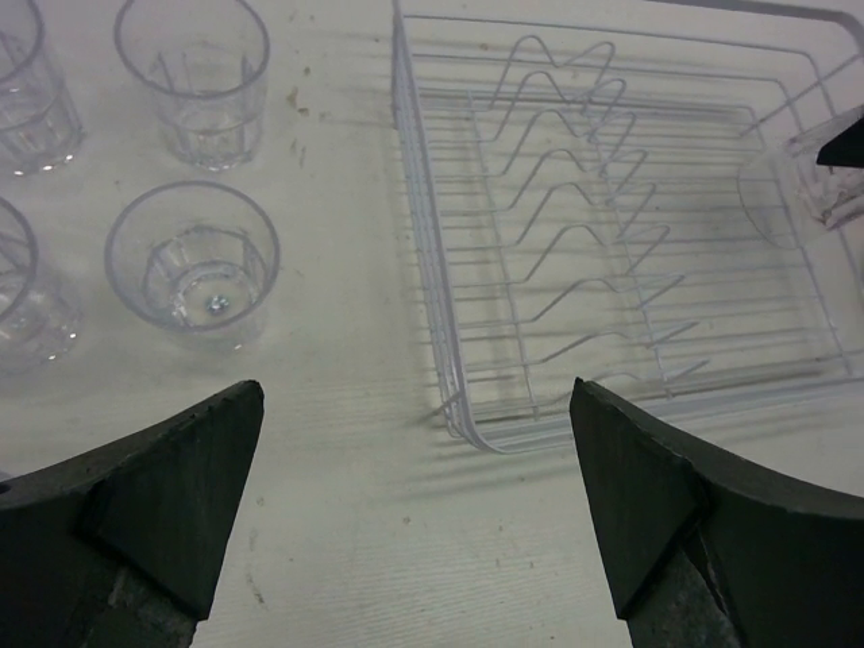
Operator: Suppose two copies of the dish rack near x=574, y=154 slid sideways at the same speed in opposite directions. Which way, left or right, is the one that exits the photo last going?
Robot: Left.
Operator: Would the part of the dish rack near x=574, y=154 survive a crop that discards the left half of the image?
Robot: Yes.
